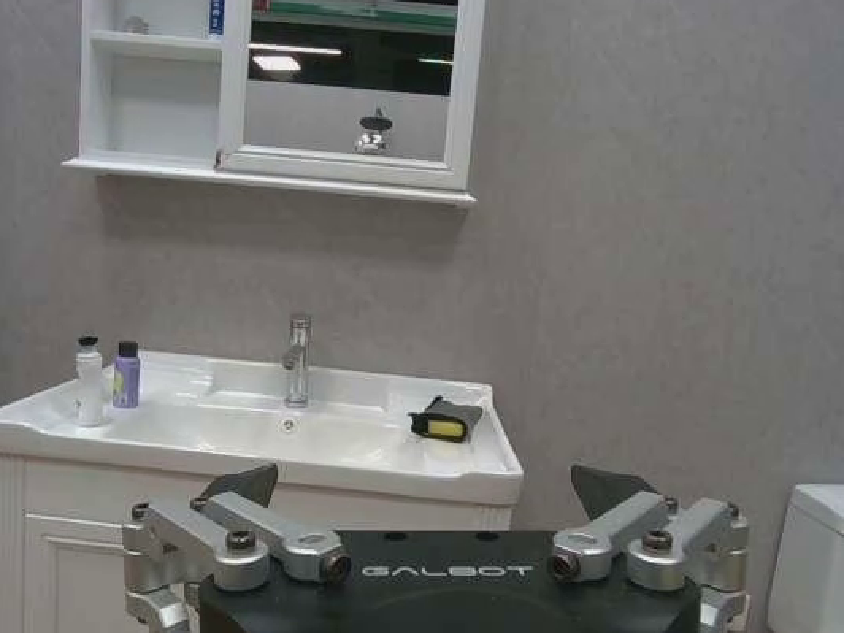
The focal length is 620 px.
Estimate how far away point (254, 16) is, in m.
1.178
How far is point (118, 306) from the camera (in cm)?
135.3
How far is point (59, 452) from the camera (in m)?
0.900
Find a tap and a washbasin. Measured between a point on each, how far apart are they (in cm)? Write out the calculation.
Tap: at (295, 360), depth ≈ 118.0 cm
Washbasin: at (210, 416), depth ≈ 124.2 cm
Gap across the image ≈ 21.6 cm
Depth gap = 124.2 - 118.0 = 6.2 cm
Distance = √(gap across the image² + depth gap²) = √(21.6² + 6.2²) = 22.5 cm
